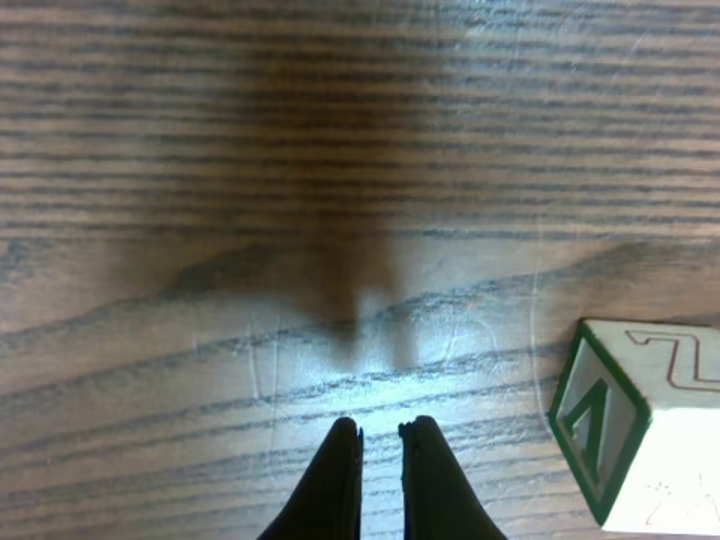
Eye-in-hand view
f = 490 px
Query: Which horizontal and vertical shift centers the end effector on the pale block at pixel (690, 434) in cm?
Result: 5.4 centimetres to the right, 1.2 centimetres up
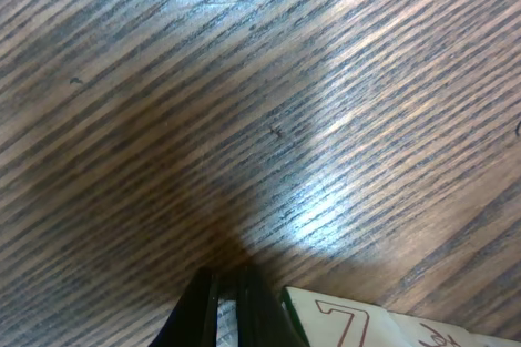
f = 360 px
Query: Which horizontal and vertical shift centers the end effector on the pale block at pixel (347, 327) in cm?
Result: 3.2 centimetres to the right, 0.4 centimetres down
